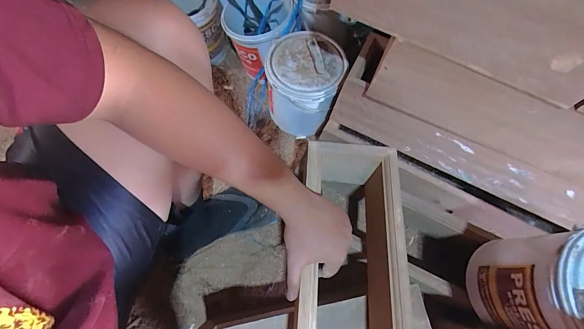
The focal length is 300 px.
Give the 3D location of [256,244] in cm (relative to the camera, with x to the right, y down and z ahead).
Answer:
(-8.1, 18.2, 67.2)

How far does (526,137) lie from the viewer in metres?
0.444

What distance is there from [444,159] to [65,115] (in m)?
0.587

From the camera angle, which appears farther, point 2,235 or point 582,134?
point 582,134

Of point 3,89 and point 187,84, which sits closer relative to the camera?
point 3,89

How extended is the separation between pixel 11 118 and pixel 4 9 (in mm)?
75

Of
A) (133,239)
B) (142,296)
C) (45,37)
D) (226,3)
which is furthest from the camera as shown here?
(226,3)

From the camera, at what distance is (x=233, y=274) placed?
64.9 centimetres

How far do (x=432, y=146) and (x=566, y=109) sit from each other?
204 millimetres

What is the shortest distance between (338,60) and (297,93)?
0.108 meters

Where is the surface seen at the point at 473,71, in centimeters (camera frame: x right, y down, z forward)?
(23.4, -12.1, 38.2)

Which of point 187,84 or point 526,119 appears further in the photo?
point 526,119

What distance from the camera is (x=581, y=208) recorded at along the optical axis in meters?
0.520

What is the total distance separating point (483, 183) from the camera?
22.96 inches

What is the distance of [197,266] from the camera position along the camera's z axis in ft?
2.133

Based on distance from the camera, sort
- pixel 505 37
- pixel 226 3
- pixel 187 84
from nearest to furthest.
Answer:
1. pixel 187 84
2. pixel 505 37
3. pixel 226 3

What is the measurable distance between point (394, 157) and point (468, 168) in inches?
7.88

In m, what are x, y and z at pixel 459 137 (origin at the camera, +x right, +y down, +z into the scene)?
(0.288, -0.046, 0.508)

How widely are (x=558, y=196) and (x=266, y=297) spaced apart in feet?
1.892

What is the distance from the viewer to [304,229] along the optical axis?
38.7cm

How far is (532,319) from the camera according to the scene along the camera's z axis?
397 mm

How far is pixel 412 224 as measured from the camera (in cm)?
68.9

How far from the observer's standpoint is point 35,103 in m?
0.217
